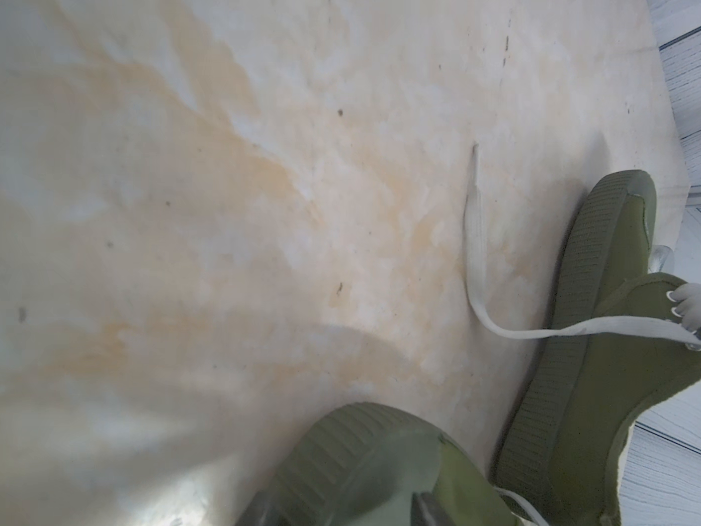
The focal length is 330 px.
left or right of the gripper, the green shoe at (667, 339)? Reply in plain English.
Answer:
The green shoe at (667, 339)? right.
Give the along-axis distance from the fingertip plane to the green shoe at (667, 339). (Unit: inches) Reply in plain English.
Answer:
4.0 inches more.
